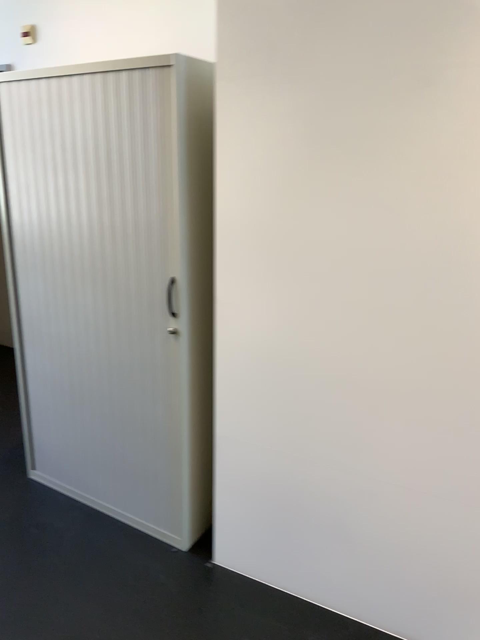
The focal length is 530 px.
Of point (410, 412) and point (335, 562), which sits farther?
point (335, 562)

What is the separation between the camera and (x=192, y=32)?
2.24m

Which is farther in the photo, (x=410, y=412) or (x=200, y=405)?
(x=200, y=405)

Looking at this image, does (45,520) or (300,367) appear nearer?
(300,367)

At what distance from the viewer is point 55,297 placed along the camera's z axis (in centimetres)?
232

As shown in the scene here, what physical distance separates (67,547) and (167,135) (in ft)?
5.56

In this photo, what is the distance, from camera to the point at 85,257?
2160 mm

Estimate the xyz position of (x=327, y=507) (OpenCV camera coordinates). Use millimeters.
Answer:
(308, 676, 1855)

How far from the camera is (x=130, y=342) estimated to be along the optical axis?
2.13 m

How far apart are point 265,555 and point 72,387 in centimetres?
109

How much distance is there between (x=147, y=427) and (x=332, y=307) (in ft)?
3.20

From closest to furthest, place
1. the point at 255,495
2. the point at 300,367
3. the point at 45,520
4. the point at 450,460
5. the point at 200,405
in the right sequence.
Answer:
the point at 450,460
the point at 300,367
the point at 255,495
the point at 200,405
the point at 45,520

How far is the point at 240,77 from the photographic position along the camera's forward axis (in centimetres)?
165

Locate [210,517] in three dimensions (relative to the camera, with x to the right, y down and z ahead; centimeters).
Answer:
(-13, 89, 232)

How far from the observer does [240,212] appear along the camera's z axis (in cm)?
175

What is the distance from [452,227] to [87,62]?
1.38 meters

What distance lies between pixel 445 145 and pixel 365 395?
0.77 m

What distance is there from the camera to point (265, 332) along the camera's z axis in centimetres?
181

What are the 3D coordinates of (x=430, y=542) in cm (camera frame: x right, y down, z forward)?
(61, 73, 170)

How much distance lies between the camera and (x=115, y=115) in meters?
1.91

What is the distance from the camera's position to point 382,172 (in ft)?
4.94

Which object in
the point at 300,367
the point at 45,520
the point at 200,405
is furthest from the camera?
the point at 45,520

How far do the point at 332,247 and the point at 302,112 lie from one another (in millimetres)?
408
